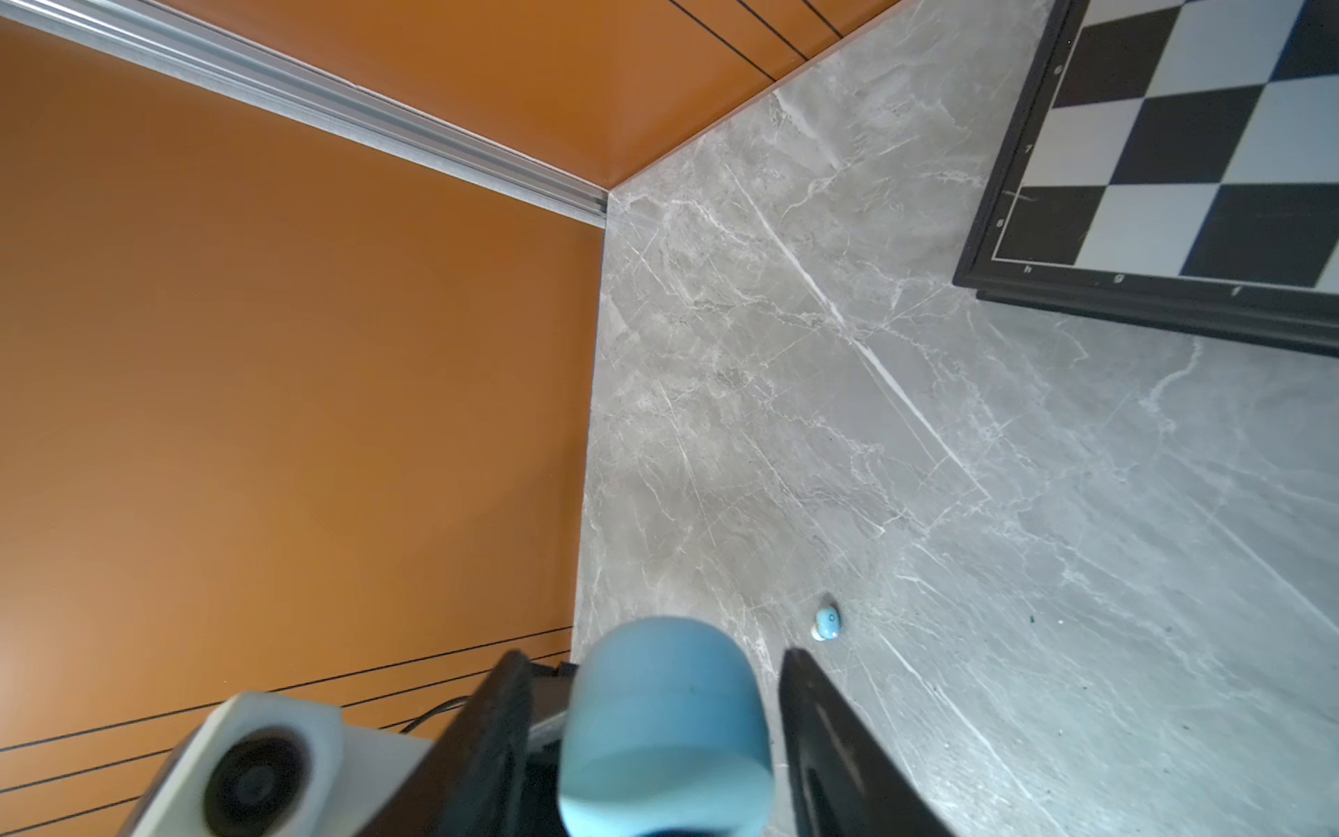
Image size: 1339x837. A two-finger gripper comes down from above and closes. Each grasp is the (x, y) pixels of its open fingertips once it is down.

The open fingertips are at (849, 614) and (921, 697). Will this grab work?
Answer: No

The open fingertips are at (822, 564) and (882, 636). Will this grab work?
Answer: No

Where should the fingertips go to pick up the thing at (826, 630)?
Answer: [[812, 605], [851, 648]]

